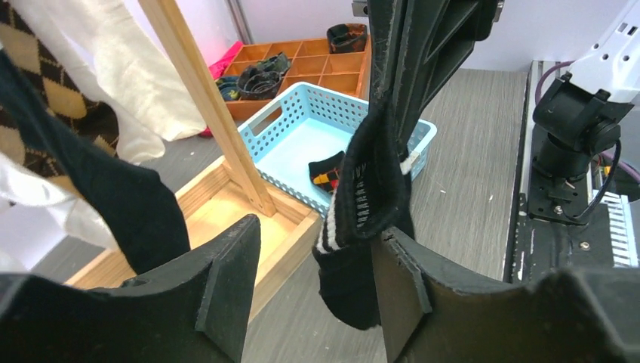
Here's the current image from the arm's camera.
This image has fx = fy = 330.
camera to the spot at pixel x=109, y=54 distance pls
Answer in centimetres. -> It's 34.6 cm away.
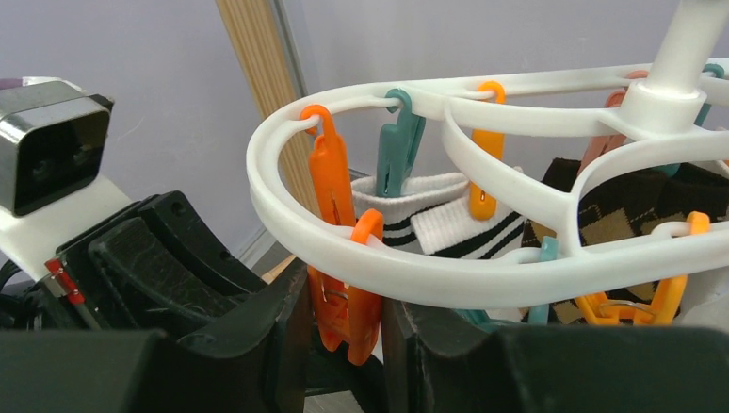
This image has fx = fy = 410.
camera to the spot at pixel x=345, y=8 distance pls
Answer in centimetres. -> It's 63.5 cm away.
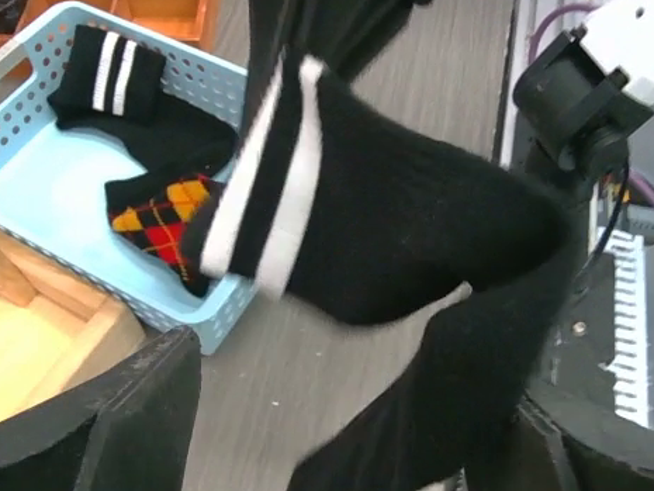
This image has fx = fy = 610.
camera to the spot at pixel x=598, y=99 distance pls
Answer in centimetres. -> It's 40.4 cm away.
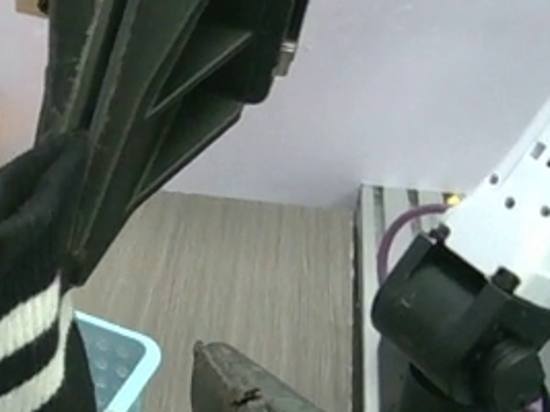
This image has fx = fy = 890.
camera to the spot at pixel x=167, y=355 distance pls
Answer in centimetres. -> It's 64.9 cm away.
